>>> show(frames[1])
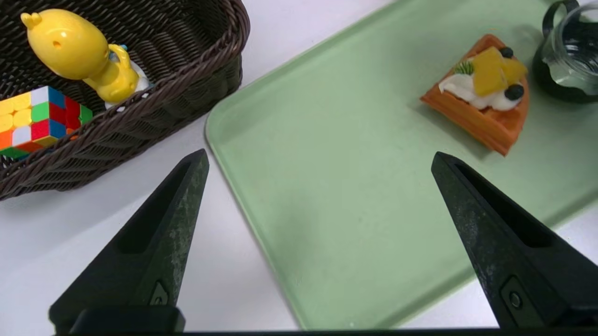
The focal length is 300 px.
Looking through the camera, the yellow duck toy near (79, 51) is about 24.1cm away.
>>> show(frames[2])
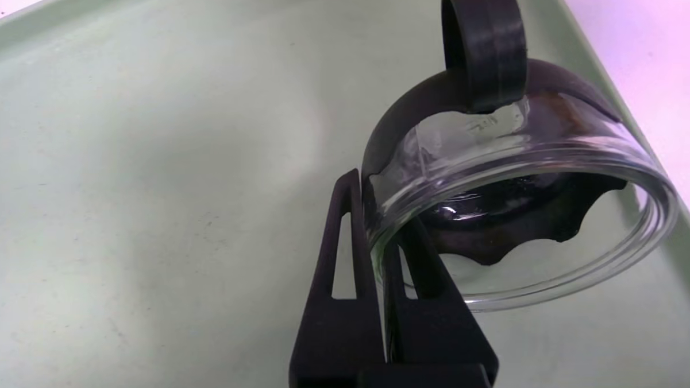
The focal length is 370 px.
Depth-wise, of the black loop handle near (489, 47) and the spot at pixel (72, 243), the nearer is the black loop handle near (489, 47).
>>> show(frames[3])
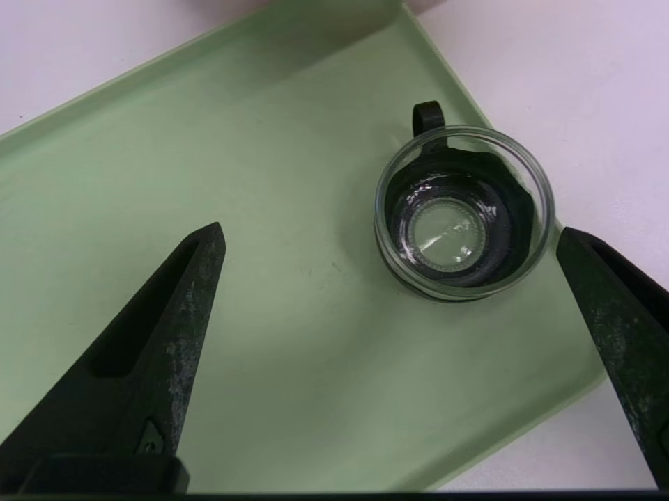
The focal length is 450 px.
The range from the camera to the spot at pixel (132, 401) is 7.1cm.
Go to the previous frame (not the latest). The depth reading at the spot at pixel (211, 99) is 16.2cm.
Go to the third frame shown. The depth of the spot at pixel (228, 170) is 25.4cm.
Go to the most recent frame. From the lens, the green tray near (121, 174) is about 25.8cm away.
